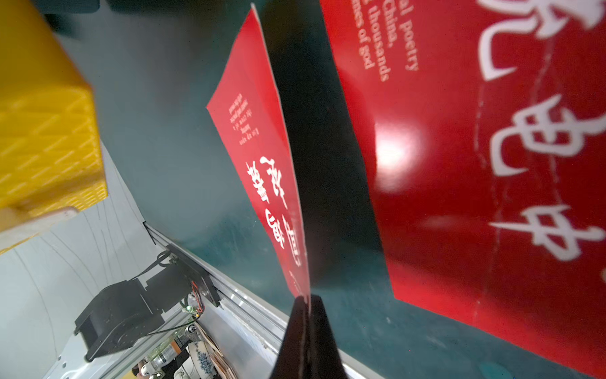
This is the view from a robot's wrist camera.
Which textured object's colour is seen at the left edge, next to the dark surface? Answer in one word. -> Yellow
Quick one: depth of the held postcard at (261, 152) in mm? Digits only. -> 118
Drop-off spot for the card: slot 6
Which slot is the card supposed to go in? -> Slot 6
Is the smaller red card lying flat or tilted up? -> It is tilted up at an angle.
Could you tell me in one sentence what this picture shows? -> A dark gripper tip meets the corner of a red card with white Chinese characters, with another red card lying on a dark green surface, a yellow textured object at the upper left and some equipment in the background.
